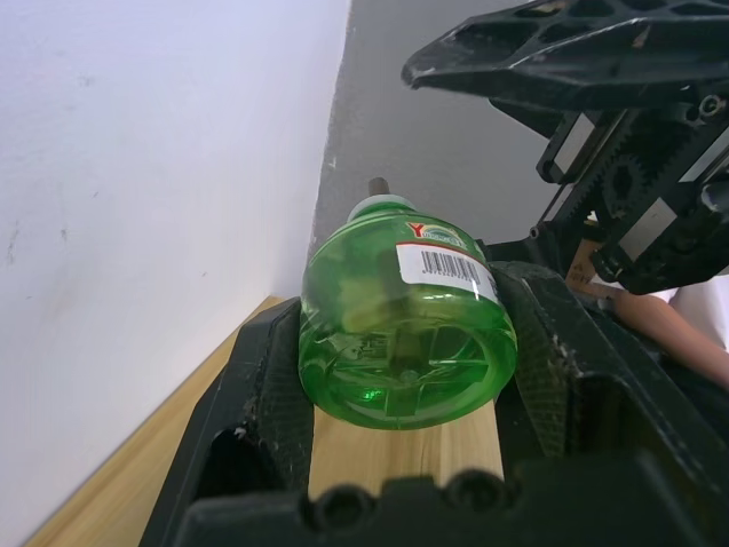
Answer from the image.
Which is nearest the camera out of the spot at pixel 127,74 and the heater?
no heater in view

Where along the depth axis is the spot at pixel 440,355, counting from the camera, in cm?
about 8.3cm

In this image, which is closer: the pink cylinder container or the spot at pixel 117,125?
not in the image

